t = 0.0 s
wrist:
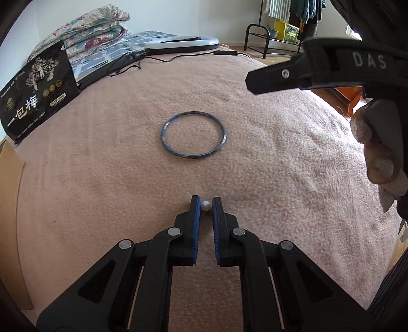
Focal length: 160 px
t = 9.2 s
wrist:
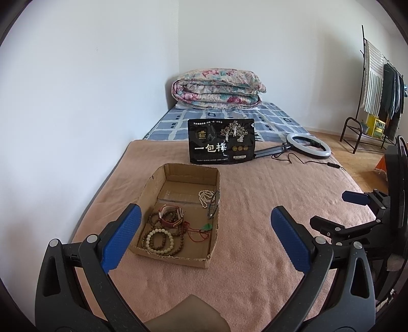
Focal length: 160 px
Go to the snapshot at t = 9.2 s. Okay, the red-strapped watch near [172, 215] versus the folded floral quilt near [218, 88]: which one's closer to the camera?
red-strapped watch
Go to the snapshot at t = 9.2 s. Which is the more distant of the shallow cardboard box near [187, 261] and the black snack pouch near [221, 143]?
black snack pouch
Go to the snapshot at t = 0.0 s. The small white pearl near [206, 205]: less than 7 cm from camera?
no
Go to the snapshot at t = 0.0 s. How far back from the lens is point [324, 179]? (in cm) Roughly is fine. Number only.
14
